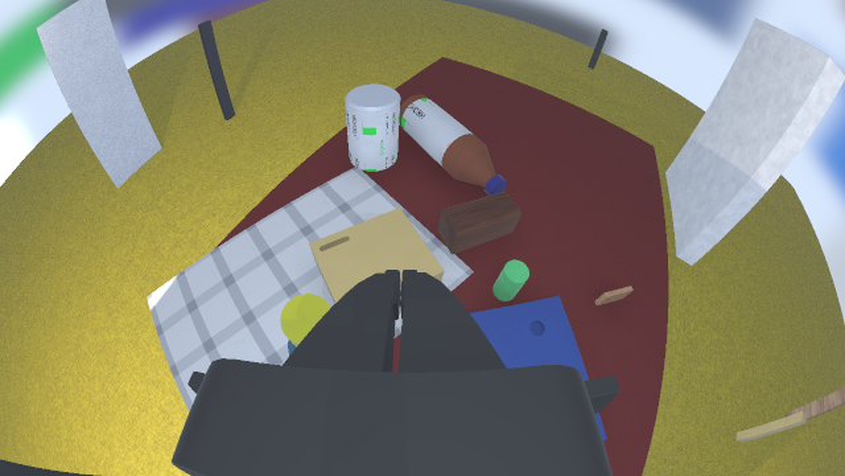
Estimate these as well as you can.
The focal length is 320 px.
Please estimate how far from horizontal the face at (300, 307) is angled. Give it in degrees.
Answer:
0°
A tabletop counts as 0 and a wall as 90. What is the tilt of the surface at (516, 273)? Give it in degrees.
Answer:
1°
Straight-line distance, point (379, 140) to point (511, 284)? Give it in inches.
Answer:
10 in
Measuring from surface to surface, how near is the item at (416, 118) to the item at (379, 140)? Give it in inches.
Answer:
1 in
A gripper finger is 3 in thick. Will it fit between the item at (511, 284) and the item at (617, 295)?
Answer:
Yes
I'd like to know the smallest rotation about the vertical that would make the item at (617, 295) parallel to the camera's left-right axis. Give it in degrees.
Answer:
10°
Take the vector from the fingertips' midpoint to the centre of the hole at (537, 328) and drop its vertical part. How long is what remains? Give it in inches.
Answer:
6 in
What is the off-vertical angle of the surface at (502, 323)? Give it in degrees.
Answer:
90°
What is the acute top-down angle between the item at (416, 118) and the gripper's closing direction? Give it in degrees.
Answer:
57°
